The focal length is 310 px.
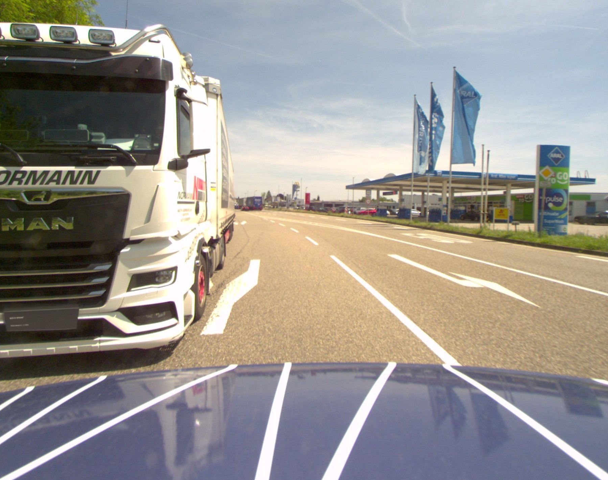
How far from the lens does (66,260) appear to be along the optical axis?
110 inches

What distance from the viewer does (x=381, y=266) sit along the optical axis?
8.61 metres

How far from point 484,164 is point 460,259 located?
994 centimetres

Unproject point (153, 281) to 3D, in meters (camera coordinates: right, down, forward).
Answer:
(-1.49, 0.40, 3.02)

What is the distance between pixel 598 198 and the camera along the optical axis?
4040 centimetres

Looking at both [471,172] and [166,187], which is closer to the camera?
[166,187]

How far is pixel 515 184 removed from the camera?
40350mm

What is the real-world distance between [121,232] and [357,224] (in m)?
23.1

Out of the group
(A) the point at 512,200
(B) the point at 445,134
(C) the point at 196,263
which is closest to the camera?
(C) the point at 196,263

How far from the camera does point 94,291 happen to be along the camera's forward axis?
2930 millimetres

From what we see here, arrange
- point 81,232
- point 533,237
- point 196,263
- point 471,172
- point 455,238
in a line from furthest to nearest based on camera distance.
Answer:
point 471,172 > point 455,238 > point 533,237 > point 196,263 > point 81,232

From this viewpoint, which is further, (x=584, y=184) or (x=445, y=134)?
(x=584, y=184)

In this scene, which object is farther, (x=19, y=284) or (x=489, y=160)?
(x=489, y=160)

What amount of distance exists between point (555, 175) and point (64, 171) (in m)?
14.7

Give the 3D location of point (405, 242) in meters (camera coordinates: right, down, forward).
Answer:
(4.31, 0.07, 13.54)

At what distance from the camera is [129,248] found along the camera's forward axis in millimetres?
2871

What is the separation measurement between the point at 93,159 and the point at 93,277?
3.77 ft

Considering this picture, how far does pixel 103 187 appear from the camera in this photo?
9.07 feet

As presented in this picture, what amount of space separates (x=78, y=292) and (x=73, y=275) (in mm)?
228

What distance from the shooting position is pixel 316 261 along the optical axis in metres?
9.50

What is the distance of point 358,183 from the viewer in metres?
52.1

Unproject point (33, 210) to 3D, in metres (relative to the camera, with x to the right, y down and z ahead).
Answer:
(-2.47, -0.27, 2.67)

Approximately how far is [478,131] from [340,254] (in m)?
13.7
